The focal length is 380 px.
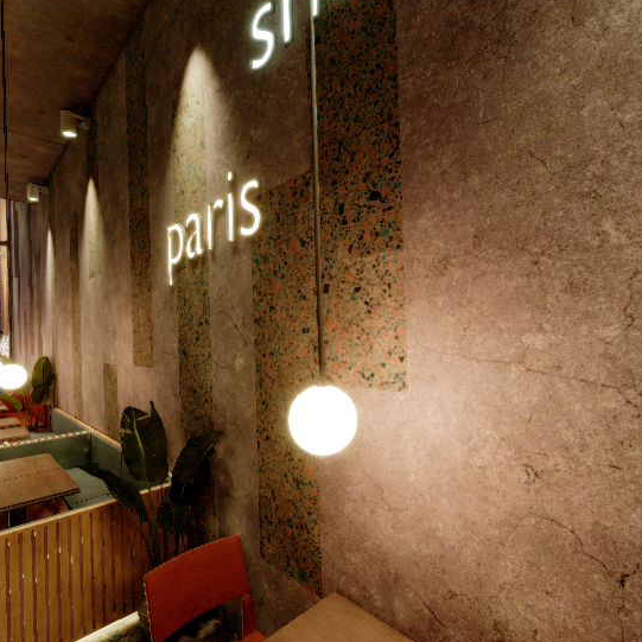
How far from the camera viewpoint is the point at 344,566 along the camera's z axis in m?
1.62

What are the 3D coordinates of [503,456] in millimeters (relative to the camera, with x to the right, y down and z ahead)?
(563, 418, 1147)

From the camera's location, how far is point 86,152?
4756mm

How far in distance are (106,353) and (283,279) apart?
3175 mm

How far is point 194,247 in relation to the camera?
2.66 meters

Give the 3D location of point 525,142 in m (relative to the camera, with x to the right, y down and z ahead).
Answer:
(0.60, -0.52, 1.12)

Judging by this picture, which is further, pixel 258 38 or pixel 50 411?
pixel 50 411

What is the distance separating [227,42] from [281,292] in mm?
1614

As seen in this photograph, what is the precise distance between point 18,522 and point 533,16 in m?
4.00

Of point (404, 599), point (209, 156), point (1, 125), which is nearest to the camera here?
point (404, 599)

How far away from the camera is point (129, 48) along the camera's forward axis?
3593 millimetres

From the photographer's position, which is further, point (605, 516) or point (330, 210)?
point (330, 210)

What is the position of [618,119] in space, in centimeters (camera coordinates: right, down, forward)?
(75, -51, 96)

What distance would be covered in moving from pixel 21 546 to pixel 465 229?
9.11 ft

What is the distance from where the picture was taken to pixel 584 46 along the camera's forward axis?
1022mm

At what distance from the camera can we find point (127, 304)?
3.68 meters

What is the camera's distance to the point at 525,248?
1.12 metres

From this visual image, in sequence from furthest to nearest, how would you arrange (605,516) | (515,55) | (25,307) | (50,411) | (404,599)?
(25,307) → (50,411) → (404,599) → (515,55) → (605,516)

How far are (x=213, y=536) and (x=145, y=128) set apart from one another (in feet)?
10.7

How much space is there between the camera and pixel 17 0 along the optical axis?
3198 millimetres

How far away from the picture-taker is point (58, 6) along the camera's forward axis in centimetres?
326

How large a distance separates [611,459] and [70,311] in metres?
6.23

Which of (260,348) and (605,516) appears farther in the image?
(260,348)
